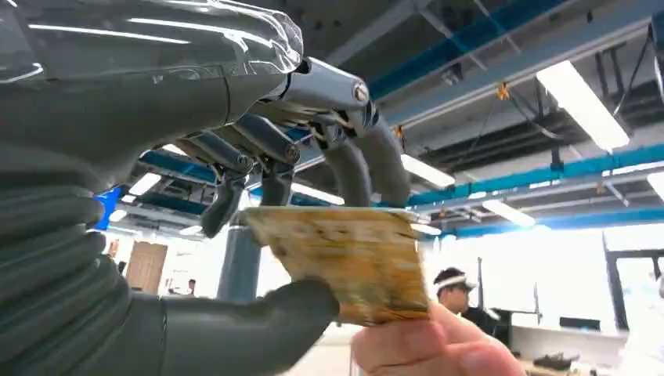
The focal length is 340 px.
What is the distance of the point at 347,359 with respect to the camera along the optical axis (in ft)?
1.53

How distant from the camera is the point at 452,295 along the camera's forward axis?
183.7cm
